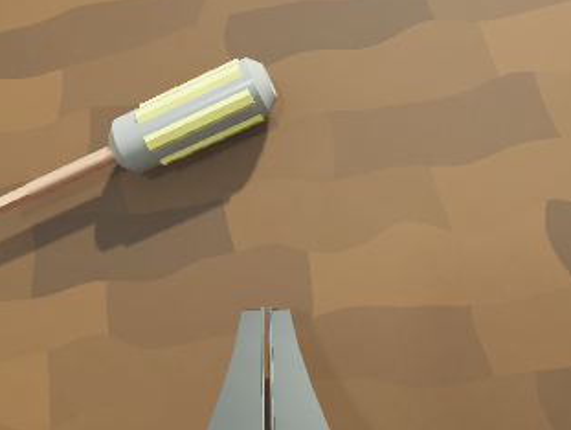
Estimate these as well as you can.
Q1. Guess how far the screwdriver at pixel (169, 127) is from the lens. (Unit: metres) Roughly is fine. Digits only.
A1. 0.14

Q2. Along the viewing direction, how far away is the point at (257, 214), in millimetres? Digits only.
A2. 144

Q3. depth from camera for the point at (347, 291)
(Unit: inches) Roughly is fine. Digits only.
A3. 5

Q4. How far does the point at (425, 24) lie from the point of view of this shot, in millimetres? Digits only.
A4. 142

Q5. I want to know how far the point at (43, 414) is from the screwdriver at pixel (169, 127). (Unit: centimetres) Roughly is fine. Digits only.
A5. 8

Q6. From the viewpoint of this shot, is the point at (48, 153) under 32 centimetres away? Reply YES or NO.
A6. YES

